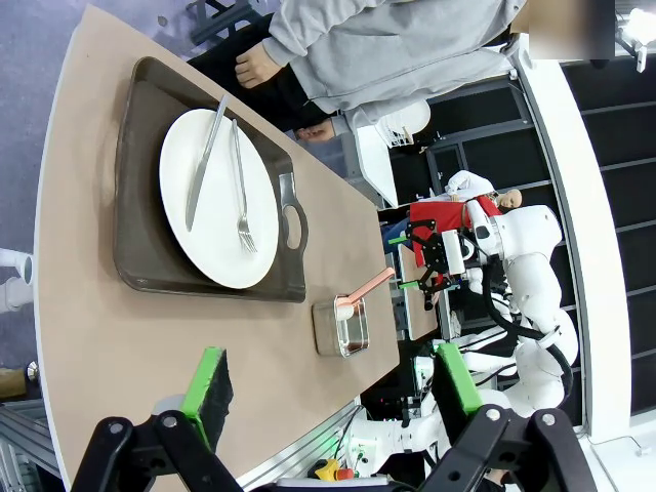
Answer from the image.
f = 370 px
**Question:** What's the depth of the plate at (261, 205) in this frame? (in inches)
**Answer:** 23.0

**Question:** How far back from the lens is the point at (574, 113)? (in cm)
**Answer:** 377.4

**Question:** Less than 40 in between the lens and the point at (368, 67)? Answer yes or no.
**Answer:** yes

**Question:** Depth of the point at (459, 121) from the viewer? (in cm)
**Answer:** 468.7

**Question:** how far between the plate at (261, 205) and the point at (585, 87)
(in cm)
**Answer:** 509.2

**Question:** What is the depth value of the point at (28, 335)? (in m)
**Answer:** 0.875

